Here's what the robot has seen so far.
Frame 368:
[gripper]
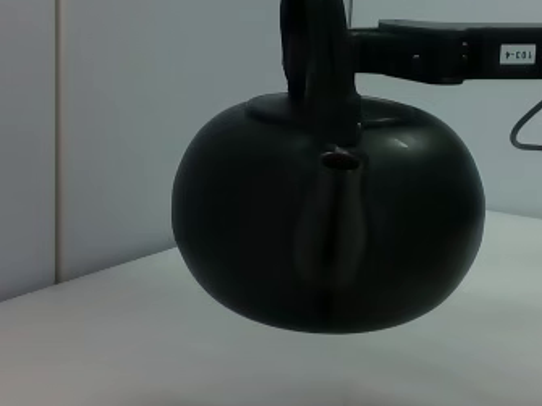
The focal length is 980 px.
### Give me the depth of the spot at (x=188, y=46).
Approx. 29.6 in.

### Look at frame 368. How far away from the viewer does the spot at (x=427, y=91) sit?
Approx. 37.6 in.

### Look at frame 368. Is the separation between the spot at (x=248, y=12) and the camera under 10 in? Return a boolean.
False

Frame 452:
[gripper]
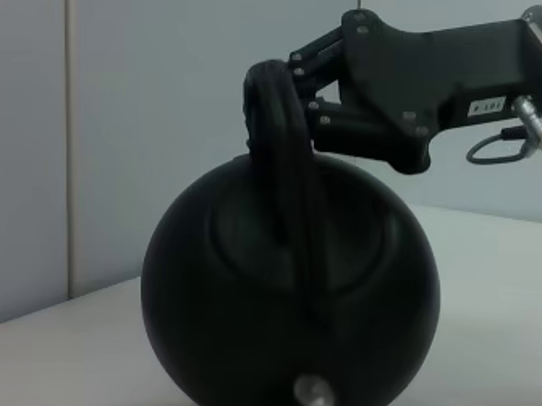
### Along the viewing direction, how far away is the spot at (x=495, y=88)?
Approx. 16.6 in.

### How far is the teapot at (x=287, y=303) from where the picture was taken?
Approx. 14.5 in.

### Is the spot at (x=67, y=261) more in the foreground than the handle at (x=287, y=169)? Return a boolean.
False

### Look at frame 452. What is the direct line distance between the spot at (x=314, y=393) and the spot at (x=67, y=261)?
Approx. 13.5 in.

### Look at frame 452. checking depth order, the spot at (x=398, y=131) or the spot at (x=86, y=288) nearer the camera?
The spot at (x=398, y=131).

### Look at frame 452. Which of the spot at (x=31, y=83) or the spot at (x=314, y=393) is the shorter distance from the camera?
The spot at (x=314, y=393).

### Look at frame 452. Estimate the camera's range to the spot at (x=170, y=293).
Approx. 15.2 in.

